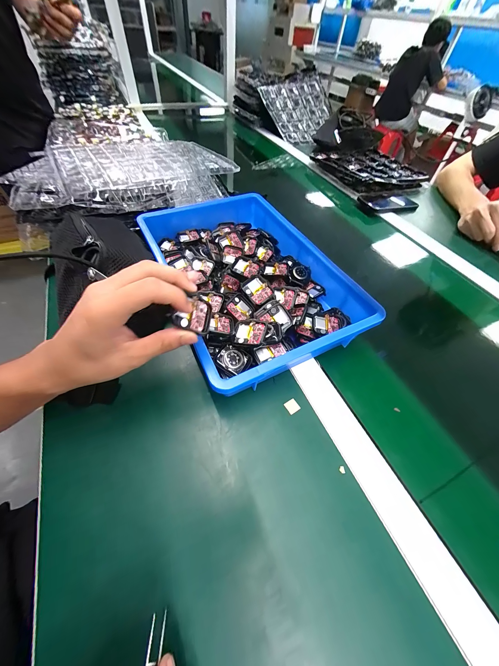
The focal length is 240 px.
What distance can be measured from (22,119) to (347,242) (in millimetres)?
1776

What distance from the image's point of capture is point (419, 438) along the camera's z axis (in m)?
0.292

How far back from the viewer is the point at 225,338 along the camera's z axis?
302 mm

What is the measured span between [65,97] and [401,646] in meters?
1.738

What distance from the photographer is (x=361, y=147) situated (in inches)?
34.64

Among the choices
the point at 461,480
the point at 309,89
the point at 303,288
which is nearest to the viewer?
the point at 461,480

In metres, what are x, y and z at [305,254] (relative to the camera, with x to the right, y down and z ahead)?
(0.103, -0.144, 0.435)

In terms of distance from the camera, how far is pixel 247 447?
0.874 ft

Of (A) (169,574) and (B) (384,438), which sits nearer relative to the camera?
(A) (169,574)

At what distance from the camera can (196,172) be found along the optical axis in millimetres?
434

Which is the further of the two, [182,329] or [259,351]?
[259,351]

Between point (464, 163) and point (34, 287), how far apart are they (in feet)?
6.371

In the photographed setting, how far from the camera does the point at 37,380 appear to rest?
208 millimetres

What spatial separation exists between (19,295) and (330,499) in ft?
5.731

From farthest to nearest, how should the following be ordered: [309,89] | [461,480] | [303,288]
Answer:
[309,89], [303,288], [461,480]

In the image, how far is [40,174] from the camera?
1.319 feet

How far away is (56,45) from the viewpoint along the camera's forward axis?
85.8 cm

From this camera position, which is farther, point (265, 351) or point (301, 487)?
point (265, 351)

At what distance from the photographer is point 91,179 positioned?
37.4cm

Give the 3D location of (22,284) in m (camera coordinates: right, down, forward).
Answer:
(-1.232, -0.265, 1.289)

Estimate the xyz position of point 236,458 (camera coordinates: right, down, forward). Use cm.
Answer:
(-1.4, 13.8, 26.0)

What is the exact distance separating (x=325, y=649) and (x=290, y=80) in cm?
145.8

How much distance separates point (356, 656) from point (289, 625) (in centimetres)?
5.1
